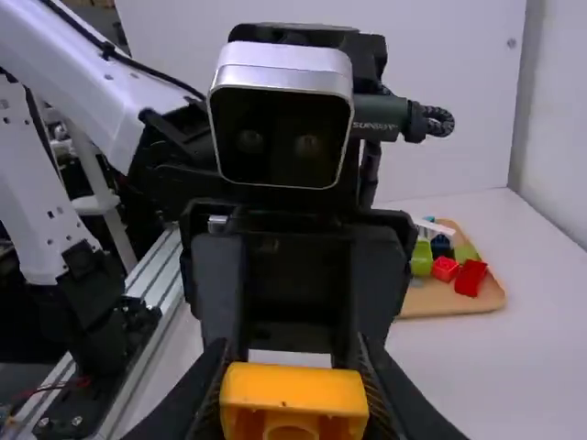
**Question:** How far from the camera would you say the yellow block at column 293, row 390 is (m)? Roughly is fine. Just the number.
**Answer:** 0.08

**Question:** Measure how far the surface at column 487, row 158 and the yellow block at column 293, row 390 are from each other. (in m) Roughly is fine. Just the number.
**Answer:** 0.86

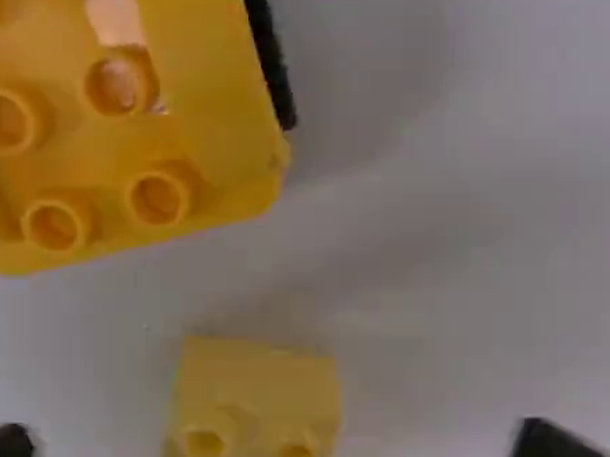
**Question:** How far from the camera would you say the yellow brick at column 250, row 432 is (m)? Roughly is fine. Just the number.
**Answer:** 0.10

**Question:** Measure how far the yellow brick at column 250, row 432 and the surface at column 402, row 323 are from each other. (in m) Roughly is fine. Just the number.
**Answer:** 0.04

